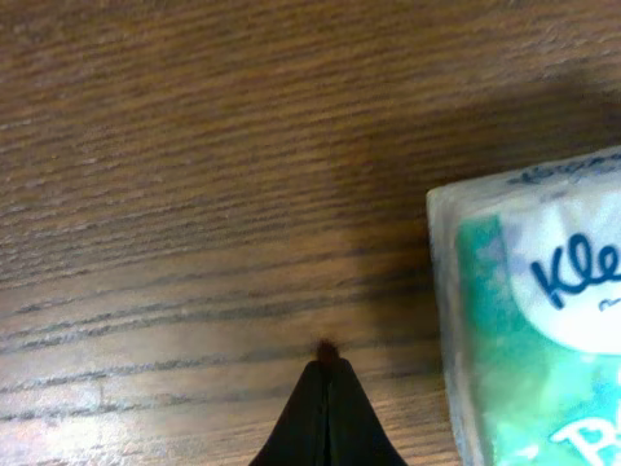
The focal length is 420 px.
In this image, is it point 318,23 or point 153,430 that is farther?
point 153,430

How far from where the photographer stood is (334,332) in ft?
0.311

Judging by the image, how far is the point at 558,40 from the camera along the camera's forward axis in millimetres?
76

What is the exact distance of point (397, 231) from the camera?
8.8cm

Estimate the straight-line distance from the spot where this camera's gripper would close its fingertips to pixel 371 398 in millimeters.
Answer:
12

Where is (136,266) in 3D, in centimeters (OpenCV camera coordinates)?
(-3.8, 0.7, 9.3)

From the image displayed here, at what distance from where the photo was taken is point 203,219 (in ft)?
0.294

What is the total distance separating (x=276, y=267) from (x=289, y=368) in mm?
25

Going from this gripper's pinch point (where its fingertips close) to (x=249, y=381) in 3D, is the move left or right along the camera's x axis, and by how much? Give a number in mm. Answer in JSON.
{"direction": "left", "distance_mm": 18}

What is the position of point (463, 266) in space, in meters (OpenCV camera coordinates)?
(0.023, 0.005, 0.063)

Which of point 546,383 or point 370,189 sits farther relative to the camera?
point 370,189

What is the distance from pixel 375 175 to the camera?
0.085 meters

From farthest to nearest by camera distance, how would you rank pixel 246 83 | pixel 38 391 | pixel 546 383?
pixel 38 391 > pixel 246 83 > pixel 546 383

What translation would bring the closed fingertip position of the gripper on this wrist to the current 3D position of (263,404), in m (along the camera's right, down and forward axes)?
(-0.015, 0.007, 0.006)

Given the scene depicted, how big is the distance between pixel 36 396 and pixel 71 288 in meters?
0.031

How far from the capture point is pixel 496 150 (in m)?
0.082

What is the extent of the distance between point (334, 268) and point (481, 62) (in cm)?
5.0

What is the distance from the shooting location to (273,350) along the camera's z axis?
97 millimetres

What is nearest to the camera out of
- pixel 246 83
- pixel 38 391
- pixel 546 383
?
pixel 546 383

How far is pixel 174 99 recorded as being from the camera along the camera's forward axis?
0.274ft

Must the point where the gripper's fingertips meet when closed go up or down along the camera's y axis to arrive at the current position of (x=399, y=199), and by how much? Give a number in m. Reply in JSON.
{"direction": "up", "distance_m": 0.041}

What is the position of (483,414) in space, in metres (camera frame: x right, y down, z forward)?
(0.028, 0.029, 0.066)

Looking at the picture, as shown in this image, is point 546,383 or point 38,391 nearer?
point 546,383

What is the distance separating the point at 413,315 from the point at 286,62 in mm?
59

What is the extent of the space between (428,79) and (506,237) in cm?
3.7

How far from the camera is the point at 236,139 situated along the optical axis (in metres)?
0.085

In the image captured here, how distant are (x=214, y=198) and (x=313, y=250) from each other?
0.023 meters
